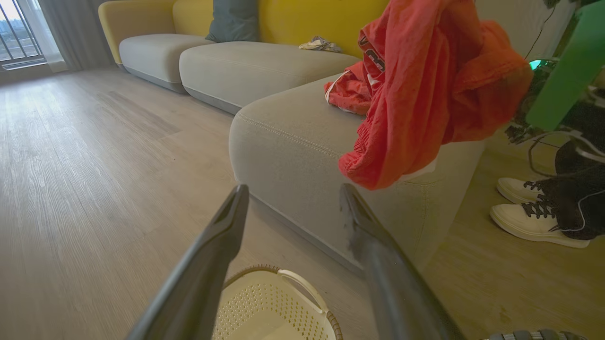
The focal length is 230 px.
[request] Is the spot at (398, 63) or is the spot at (41, 88) the farther one from the camera?
Options: the spot at (398, 63) | the spot at (41, 88)
[reply] the spot at (41, 88)
[request] Tell me the distance from the viewpoint to the spot at (82, 156).
Options: 0.334 meters | 0.590 meters | 0.189 meters | 1.042 meters
[reply] 1.042 meters
[request] Work out whether the spot at (196, 72) or the spot at (207, 31) is the more distant one.
Options: the spot at (207, 31) | the spot at (196, 72)
[reply] the spot at (207, 31)
[request] Determine whether the spot at (349, 298) is located at a distance greater than 1 meter from the camera.
Options: No | Yes
[reply] No
[request] How far off is the spot at (395, 120) from whoever took this picture?
Options: 0.096 meters | 0.176 meters
[reply] 0.176 meters
[request] Measure how far the spot at (41, 88) and the spot at (196, 72) are from each other.
Options: 1.093 meters | 2.924 meters | 0.668 meters | 1.788 meters
[reply] 1.788 meters
[request] How far apart, point to point, are the spot at (207, 31) and the spot at (398, 63)?
Options: 4.113 meters | 2.289 meters
[reply] 2.289 meters
